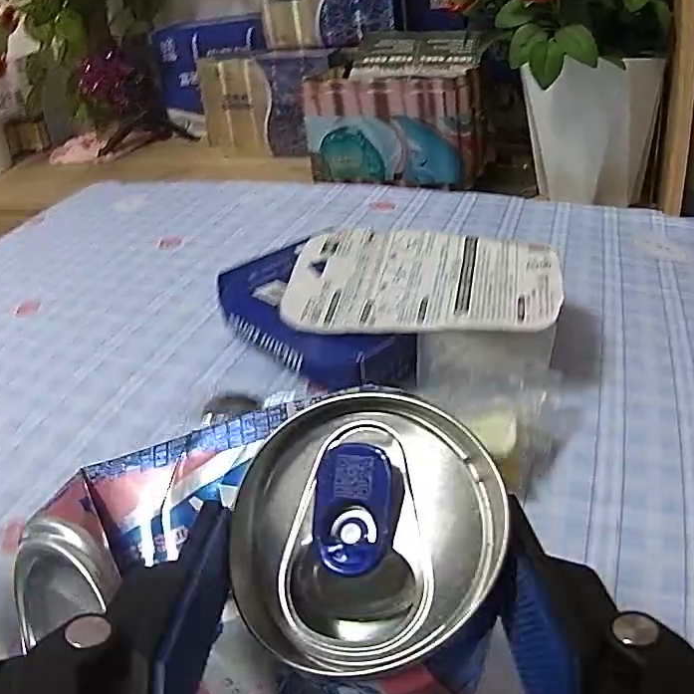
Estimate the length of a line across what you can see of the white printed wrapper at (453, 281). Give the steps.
Actual span ≈ 16.9 cm
Opposite edges: (289, 279), (564, 284)
Apparent span = √((564 - 289)² + (284 - 279)²) = 275 px
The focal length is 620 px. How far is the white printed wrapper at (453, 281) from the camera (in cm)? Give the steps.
Depth = focal length × actual span / apparent span = 620 × 16.9 / 275 = 38.1 cm
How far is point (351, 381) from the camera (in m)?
0.35
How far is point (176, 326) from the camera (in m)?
0.47
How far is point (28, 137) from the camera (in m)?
1.22
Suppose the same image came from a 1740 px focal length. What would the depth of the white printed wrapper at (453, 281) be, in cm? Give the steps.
Depth = focal length × actual span / apparent span = 1740 × 16.9 / 275 = 106.9 cm
